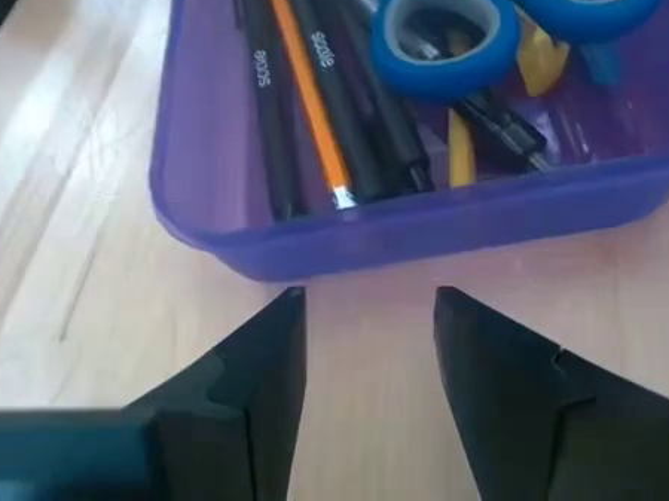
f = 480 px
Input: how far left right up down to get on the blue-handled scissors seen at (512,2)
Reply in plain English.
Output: To center the blue-handled scissors seen at (512,2) on the tool axis, the gripper moves 3.7 cm to the right and 6.8 cm up.
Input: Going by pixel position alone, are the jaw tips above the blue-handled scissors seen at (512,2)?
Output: No.
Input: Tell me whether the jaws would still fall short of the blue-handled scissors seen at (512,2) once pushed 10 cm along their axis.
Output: no
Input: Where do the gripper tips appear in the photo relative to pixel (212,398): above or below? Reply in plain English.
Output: In the photo, the gripper tips are above pixel (212,398).
